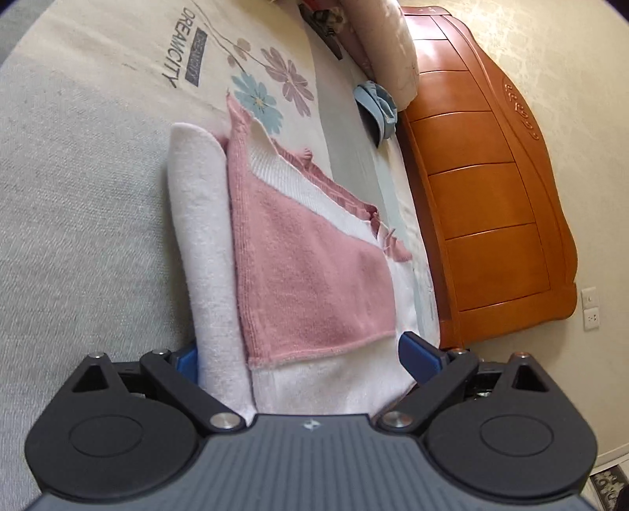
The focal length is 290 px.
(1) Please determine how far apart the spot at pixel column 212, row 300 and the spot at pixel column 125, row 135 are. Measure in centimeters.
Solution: roughly 9.4 cm
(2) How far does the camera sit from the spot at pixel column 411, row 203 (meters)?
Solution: Maybe 0.917 m.
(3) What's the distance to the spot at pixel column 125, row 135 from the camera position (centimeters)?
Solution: Estimated at 11.3 cm.
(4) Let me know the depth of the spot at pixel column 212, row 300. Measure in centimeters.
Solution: That's 12.8 cm.
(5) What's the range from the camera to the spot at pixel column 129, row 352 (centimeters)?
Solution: It's roughly 10.1 cm from the lens.
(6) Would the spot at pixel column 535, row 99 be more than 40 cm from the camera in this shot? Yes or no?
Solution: Yes
